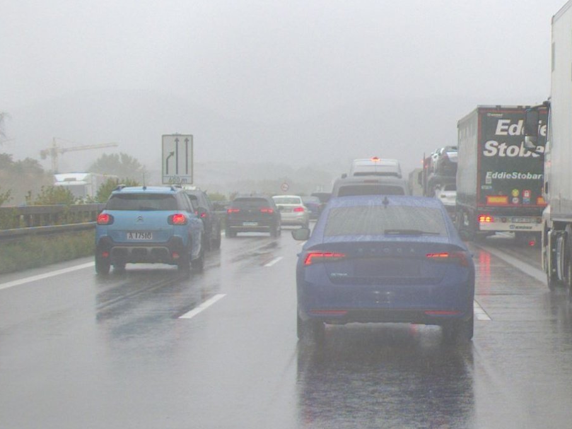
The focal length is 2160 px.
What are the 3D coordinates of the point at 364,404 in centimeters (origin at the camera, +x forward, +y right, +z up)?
(2029, 73, -177)

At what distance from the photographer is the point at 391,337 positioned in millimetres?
20244

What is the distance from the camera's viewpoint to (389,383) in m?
20.3

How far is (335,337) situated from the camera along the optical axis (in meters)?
20.4

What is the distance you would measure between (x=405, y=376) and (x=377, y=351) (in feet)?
1.17

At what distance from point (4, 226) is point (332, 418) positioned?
20.2m

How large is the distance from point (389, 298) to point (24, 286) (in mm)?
14209

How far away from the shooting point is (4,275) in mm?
37471

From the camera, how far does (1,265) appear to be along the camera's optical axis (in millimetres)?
36979

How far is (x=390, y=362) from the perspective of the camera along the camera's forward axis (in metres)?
20.3

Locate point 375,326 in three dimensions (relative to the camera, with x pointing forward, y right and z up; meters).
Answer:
(20.25, 0.84, -1.04)

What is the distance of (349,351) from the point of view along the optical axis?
20373mm

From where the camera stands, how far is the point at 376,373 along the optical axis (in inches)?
797

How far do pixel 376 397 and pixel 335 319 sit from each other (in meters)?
0.82

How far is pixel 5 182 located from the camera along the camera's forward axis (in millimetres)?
40690

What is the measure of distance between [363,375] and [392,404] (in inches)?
15.0

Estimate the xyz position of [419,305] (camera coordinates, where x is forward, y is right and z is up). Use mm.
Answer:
(20187, 1244, -840)
